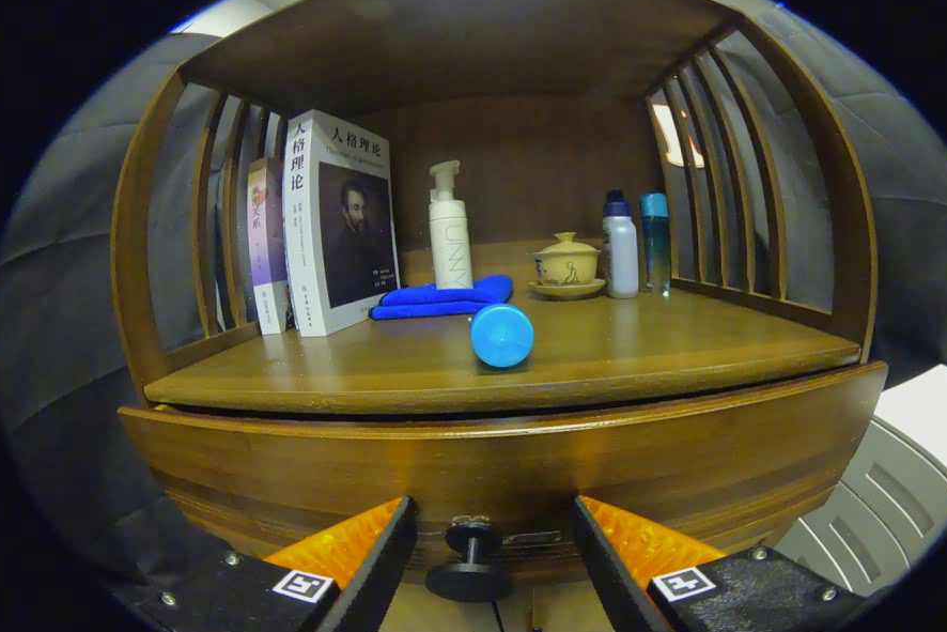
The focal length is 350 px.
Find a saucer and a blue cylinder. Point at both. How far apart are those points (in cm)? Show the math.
Saucer: pixel (568, 292), depth ≈ 36.2 cm
Blue cylinder: pixel (501, 336), depth ≈ 17.0 cm
Difference in the image plane ≈ 10.0 cm
Depth difference = 36.2 - 17.0 = 19.2 cm
Total distance = √(difference in the image plane² + depth difference²) = √(10.0² + 19.2²) = 21.6 cm
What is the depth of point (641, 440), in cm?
12.9
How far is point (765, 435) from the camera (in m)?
0.128
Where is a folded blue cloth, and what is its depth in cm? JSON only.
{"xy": [440, 298], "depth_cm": 34.4}
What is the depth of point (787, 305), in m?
0.214
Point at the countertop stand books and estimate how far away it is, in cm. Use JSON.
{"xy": [332, 224], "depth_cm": 29.3}
